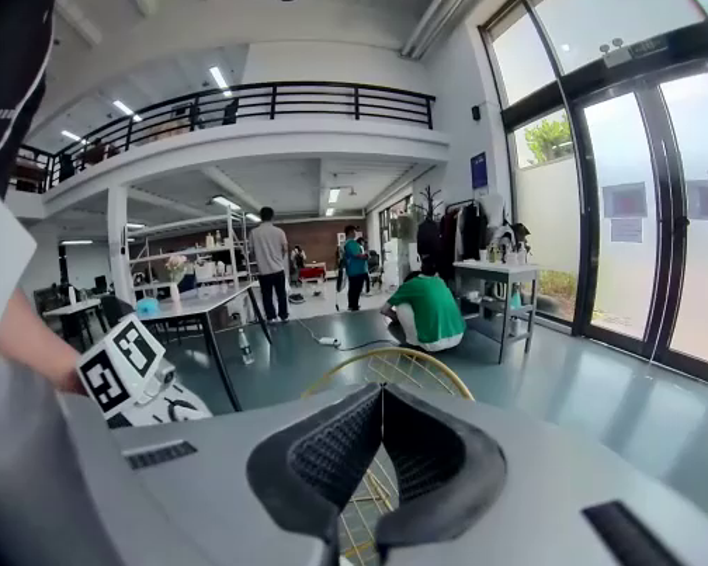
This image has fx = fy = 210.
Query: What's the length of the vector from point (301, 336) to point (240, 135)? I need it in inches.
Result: It comes to 107.0 inches.
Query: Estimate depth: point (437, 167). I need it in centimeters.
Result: 318.6 centimeters from the camera.
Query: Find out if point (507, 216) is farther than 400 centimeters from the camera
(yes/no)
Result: No
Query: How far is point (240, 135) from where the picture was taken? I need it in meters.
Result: Maybe 2.365 meters.
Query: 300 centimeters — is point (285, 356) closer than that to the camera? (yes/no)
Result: Yes
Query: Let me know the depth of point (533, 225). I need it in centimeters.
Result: 191.6 centimeters, roughly.
